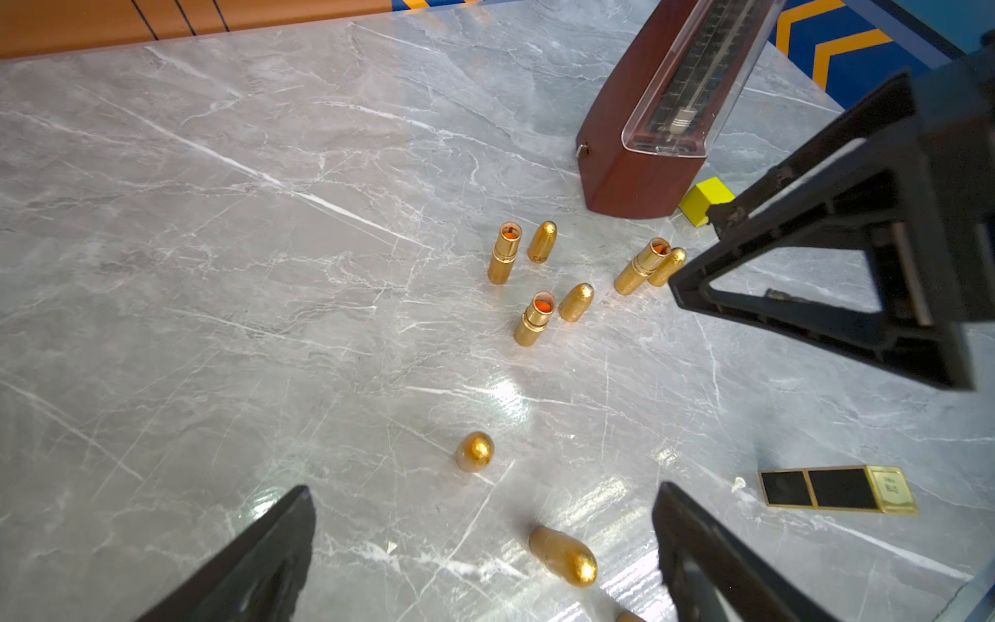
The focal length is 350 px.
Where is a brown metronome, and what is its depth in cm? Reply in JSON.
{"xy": [671, 89], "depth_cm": 26.5}
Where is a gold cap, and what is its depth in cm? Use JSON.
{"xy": [578, 299], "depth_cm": 26.9}
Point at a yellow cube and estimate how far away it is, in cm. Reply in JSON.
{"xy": [710, 193], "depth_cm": 33.6}
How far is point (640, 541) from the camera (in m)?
0.23
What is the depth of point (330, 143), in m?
0.34
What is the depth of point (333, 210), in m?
0.31
